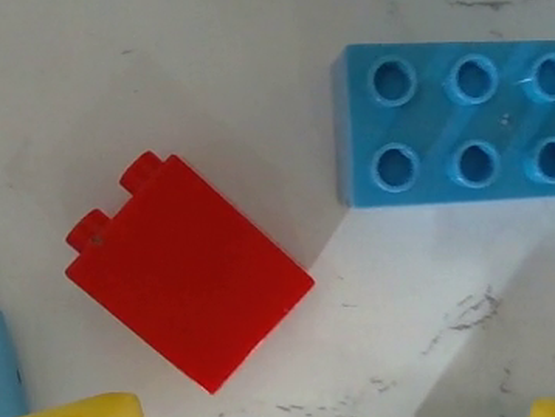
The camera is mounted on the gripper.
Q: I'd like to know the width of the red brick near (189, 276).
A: It measures about 3.8 centimetres.
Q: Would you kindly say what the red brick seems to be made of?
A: It seems to be made of plastic.
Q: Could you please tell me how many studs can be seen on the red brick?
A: Two studs can be seen on the red brick.
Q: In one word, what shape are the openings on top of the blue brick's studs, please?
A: Round
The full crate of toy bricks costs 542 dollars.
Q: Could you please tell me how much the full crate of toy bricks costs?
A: The full crate costs 542 dollars.
